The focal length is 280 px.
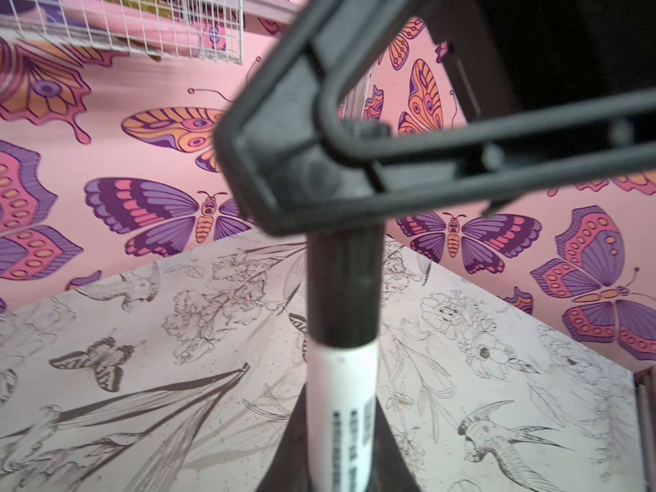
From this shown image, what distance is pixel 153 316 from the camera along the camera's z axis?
417 mm

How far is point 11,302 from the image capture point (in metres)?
0.403

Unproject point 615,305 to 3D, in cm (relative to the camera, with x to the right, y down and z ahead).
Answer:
(51.5, 9.9, 48.1)

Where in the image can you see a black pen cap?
(344, 289)

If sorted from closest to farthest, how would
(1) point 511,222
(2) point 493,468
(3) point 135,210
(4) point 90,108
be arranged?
1. (2) point 493,468
2. (4) point 90,108
3. (3) point 135,210
4. (1) point 511,222

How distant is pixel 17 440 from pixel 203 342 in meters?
0.178

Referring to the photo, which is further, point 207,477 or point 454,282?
point 454,282

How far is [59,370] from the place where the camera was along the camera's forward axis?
33.9 centimetres

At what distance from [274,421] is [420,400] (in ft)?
0.619

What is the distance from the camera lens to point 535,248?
1.773ft

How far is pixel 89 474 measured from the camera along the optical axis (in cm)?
26.7

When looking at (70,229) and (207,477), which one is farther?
(70,229)

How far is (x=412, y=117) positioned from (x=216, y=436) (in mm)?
655

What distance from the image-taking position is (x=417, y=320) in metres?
0.482

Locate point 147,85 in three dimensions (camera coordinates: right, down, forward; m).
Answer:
(-0.265, -0.222, 0.411)

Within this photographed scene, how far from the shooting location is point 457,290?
0.569 m

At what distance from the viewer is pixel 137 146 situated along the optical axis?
43.5 centimetres

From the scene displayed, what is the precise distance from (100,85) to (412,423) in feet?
1.897
